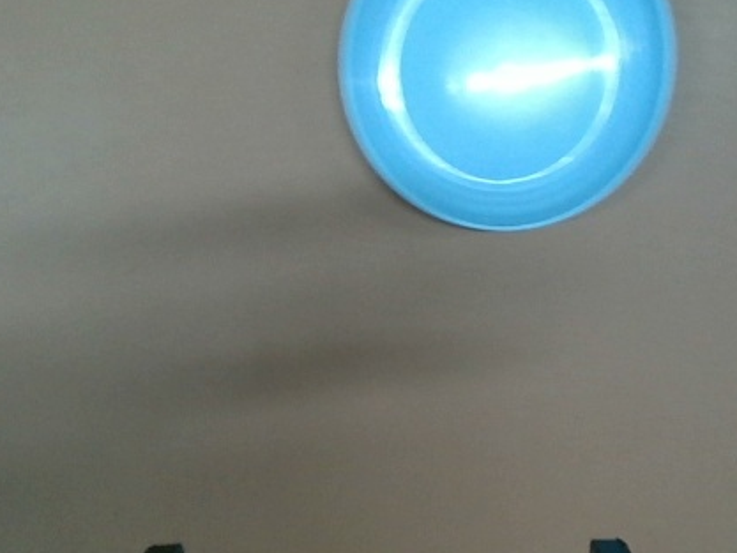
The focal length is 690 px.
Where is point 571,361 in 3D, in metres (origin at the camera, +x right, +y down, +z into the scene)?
(0.140, 0.058, 0.460)

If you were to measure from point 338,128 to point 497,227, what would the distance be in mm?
121

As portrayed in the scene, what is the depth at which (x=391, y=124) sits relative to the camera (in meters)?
0.43

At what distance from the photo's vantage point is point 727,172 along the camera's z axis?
0.42 m

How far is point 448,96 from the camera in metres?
0.43

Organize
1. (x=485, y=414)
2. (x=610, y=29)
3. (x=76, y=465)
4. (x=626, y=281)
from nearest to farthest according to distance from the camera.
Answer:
(x=610, y=29), (x=626, y=281), (x=485, y=414), (x=76, y=465)

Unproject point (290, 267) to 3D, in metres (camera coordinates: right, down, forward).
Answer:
(-0.052, -0.006, 0.473)

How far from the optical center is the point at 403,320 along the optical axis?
470mm

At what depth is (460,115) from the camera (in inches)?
17.04

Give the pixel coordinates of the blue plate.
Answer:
[506,57]

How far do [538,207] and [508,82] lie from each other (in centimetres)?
8.0

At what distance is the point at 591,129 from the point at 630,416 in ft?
0.65

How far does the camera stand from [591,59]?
41.5 centimetres

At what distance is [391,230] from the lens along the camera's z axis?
0.46 metres

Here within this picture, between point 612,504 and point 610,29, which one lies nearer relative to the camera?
point 610,29

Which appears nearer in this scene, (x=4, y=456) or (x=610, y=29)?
(x=610, y=29)

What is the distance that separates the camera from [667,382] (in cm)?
45.3

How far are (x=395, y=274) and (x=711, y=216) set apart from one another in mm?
212
